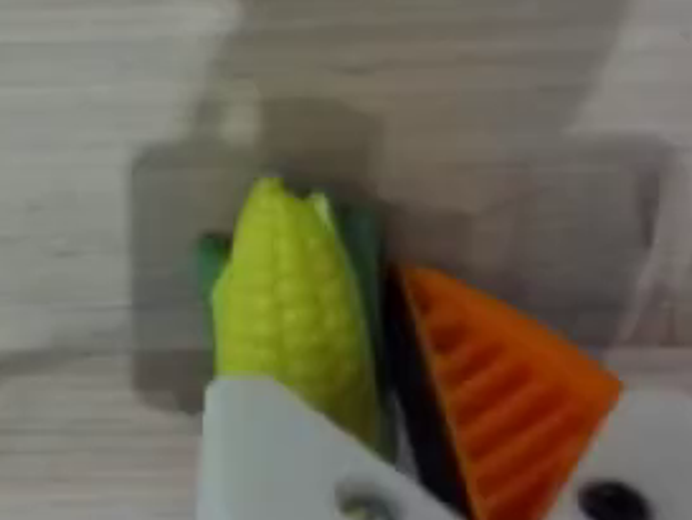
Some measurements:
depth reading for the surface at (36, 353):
19.6 cm.
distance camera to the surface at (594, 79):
19.0 cm.
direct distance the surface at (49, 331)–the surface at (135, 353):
2.0 cm.
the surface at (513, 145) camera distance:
19.3 cm.
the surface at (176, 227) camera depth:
18.8 cm.
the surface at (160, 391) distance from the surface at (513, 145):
9.1 cm.
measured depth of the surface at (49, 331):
19.4 cm.
